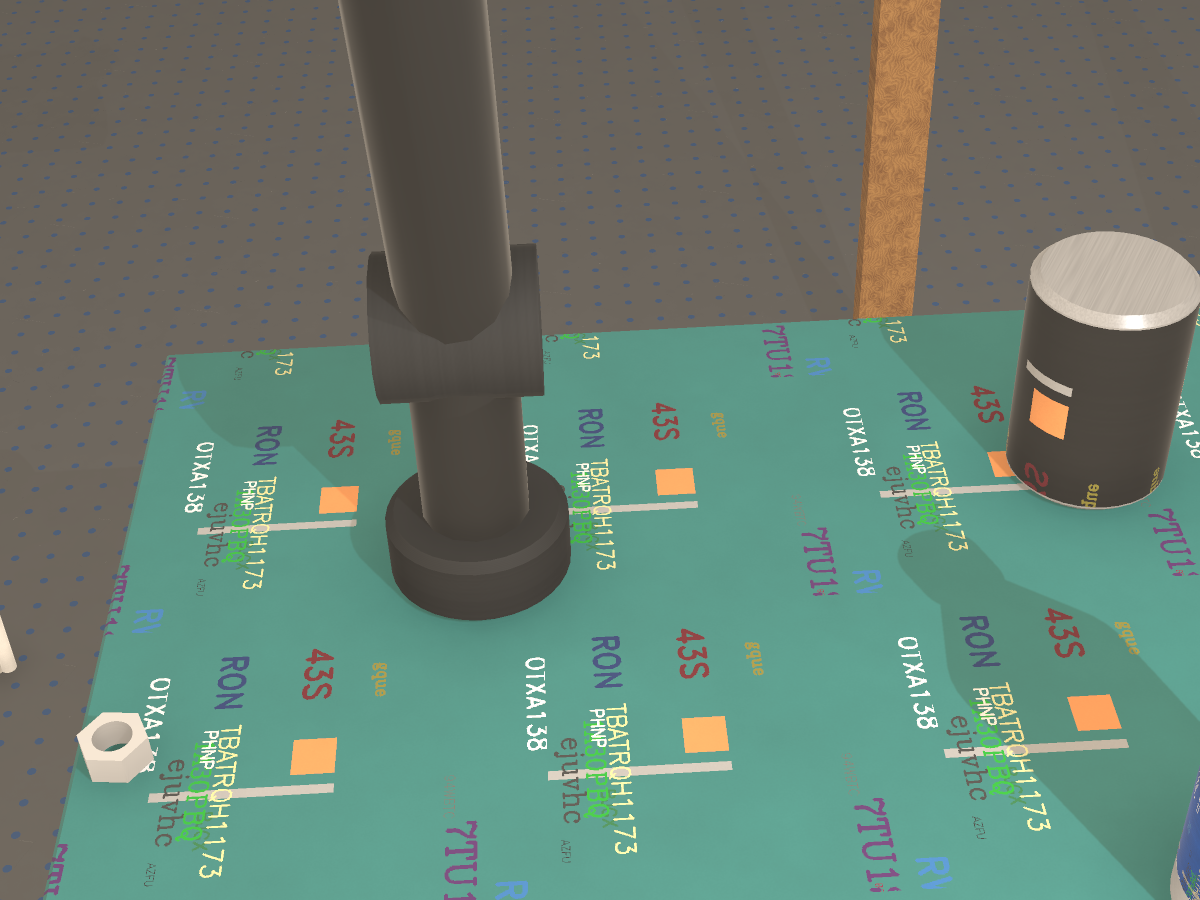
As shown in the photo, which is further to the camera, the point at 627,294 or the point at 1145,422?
the point at 627,294

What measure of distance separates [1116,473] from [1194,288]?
9.2 cm

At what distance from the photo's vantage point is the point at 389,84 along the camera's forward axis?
604mm

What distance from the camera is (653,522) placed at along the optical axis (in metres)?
0.859

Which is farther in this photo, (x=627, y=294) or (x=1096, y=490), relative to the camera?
(x=627, y=294)

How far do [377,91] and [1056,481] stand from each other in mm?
393

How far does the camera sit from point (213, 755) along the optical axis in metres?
0.757

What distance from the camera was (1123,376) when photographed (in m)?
0.802

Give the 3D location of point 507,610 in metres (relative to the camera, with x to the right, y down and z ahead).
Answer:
(-0.040, 0.070, 0.807)

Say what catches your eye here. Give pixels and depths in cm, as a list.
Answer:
- nut (109,736): 76.0 cm

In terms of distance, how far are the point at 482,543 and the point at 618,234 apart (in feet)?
5.656

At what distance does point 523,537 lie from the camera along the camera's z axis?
802 mm

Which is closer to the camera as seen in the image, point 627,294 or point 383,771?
point 383,771

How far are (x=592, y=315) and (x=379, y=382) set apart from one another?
1.618 meters

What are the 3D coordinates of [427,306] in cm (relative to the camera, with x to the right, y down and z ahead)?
(-6.6, -5.5, 70.9)

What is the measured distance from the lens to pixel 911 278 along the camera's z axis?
2049 millimetres

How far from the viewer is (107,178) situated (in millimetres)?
2647

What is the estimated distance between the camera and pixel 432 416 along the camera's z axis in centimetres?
76.2
